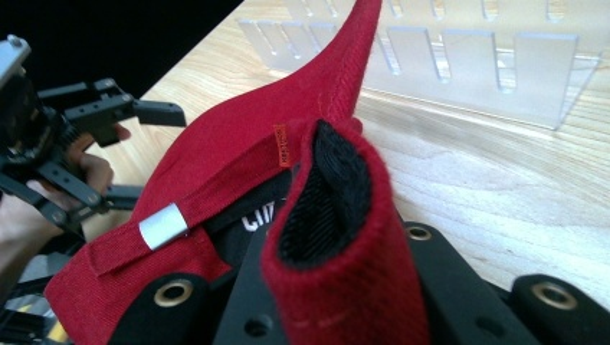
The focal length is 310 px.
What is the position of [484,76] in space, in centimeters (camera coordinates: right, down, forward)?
(11.0, -5.8, 18.9)

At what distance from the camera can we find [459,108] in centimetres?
22.7

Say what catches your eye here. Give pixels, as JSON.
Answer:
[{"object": "clear plastic rack", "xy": [462, 65]}]

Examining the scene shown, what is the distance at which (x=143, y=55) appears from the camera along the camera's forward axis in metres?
0.809

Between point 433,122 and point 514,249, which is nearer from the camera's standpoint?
point 514,249

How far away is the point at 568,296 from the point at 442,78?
18.1 cm

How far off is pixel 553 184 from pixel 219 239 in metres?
0.213

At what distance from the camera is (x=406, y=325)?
0.191ft

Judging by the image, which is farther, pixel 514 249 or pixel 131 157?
pixel 131 157

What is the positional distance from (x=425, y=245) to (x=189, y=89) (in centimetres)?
44.1

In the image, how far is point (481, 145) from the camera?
205mm

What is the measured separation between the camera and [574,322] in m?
0.055

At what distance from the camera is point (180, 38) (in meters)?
0.830

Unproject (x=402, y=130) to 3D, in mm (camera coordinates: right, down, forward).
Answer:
(75, -32, 240)

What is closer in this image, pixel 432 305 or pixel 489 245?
pixel 432 305

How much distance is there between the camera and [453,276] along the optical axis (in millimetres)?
66

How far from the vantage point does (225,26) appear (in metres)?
0.518
